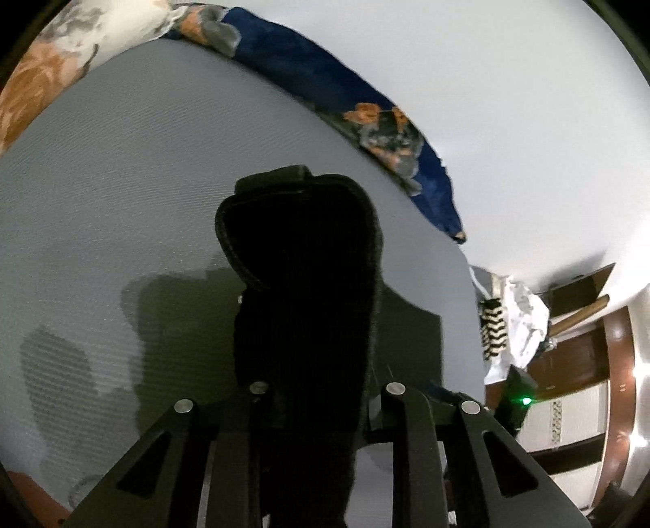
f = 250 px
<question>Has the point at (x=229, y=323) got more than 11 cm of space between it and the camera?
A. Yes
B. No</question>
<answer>A.</answer>
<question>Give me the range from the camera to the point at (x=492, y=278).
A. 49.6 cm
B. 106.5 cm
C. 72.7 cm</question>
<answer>B.</answer>
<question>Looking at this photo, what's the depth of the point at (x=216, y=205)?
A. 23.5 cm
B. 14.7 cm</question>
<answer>A.</answer>
